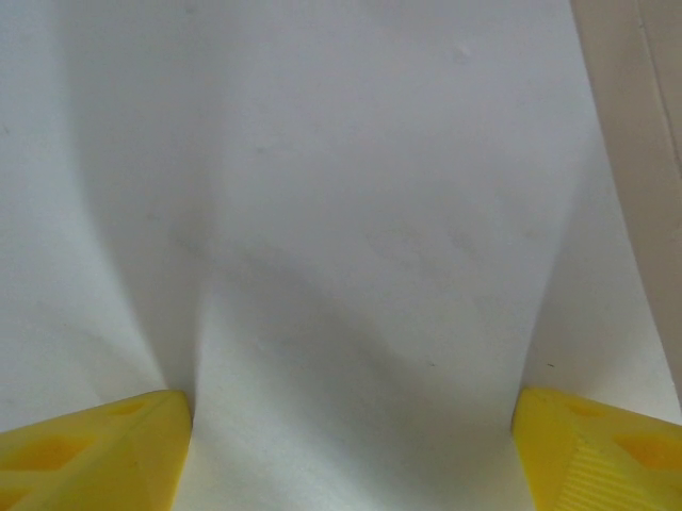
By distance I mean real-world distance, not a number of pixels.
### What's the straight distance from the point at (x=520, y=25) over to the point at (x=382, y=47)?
roughly 1.1 inches

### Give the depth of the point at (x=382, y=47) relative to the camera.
roughly 3.2 inches

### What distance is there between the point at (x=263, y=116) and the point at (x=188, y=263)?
roughly 1.4 inches

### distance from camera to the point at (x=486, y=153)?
roughly 3.3 inches

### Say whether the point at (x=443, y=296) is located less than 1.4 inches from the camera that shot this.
nope

